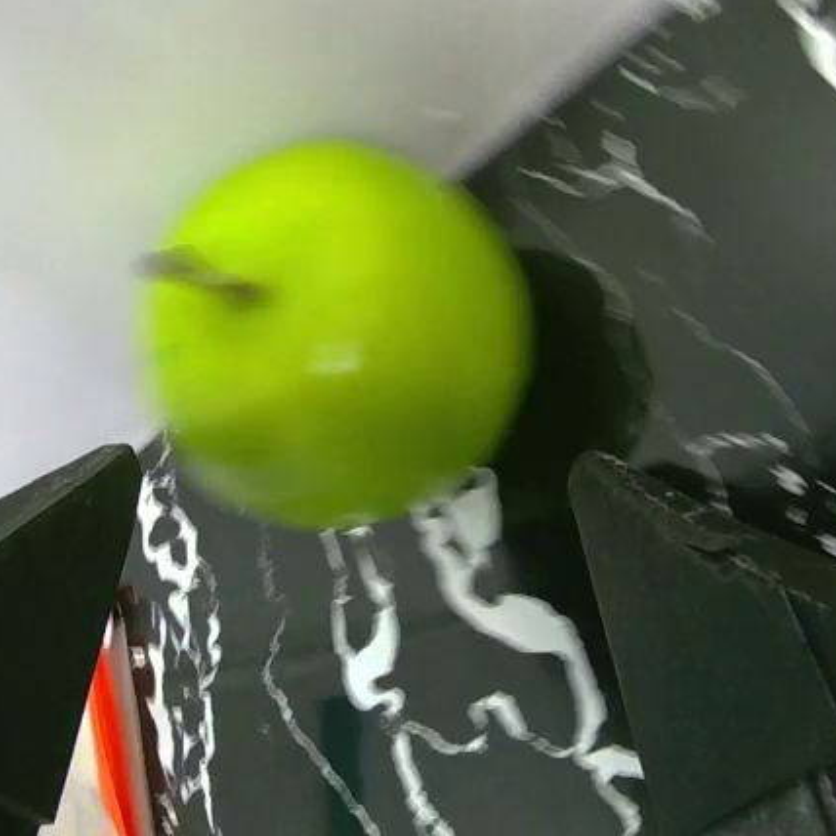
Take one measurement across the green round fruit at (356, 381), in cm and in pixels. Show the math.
Physical span ≈ 7.4 cm
Edges: (248, 164), (417, 501)
Apparent span = sqrt((417 - 248)^2 + (501 - 164)^2) = 377 px
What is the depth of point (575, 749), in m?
0.161
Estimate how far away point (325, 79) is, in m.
0.161
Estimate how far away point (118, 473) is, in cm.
13.8
